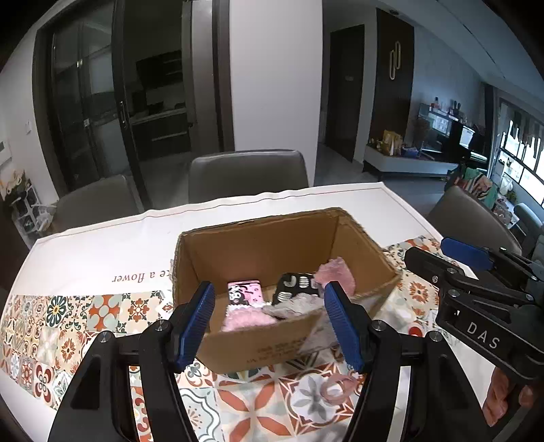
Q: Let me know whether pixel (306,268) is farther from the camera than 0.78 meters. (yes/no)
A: No.
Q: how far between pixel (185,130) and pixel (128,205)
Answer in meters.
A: ~2.749 meters.
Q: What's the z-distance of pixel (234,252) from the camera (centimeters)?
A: ~29.0 centimeters.
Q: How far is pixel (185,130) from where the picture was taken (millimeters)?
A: ~2732 millimeters.
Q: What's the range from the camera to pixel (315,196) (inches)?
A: ~24.0 inches.
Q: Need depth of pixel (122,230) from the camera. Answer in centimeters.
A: ~49.4 centimeters.
